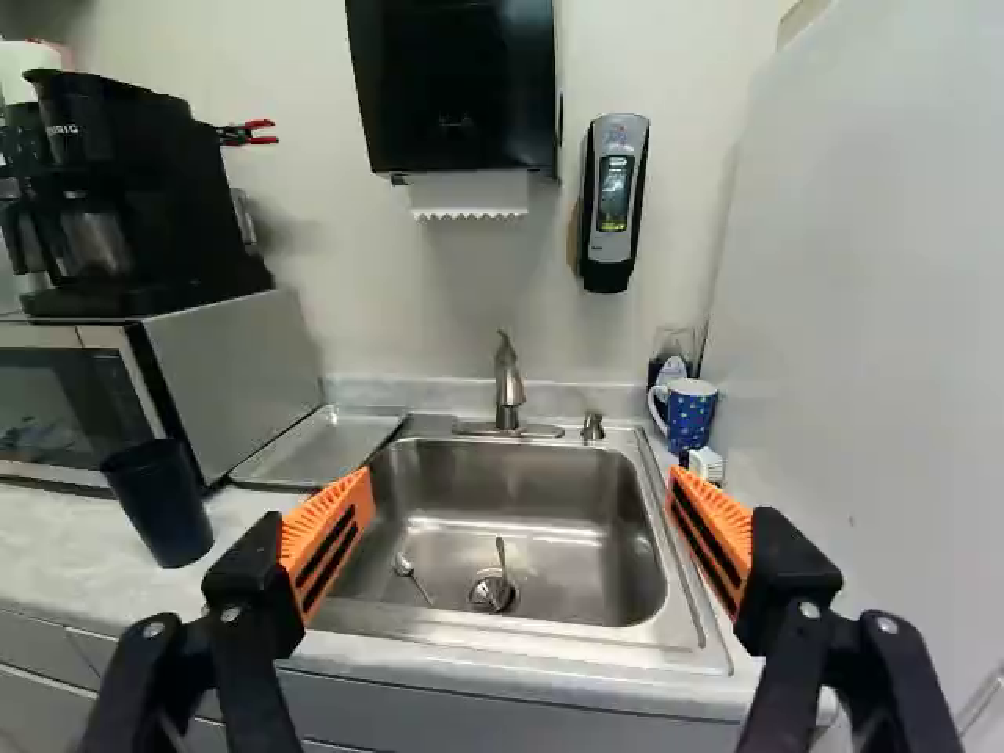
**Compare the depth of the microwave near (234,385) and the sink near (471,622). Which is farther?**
the microwave

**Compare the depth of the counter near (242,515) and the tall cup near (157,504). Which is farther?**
the counter

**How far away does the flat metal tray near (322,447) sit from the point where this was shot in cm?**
81.2 centimetres

